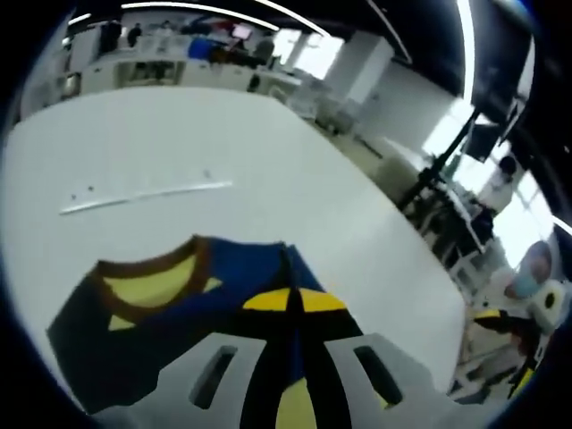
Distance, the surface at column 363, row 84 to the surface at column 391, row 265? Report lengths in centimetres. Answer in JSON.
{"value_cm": 423.2}
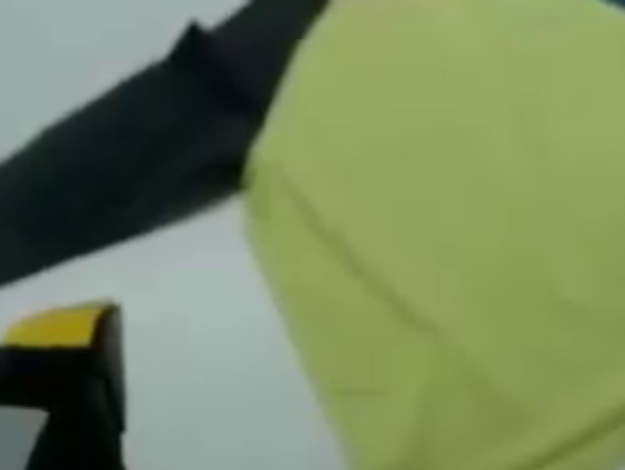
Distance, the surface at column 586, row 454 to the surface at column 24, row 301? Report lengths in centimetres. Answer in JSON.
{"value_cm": 34.7}
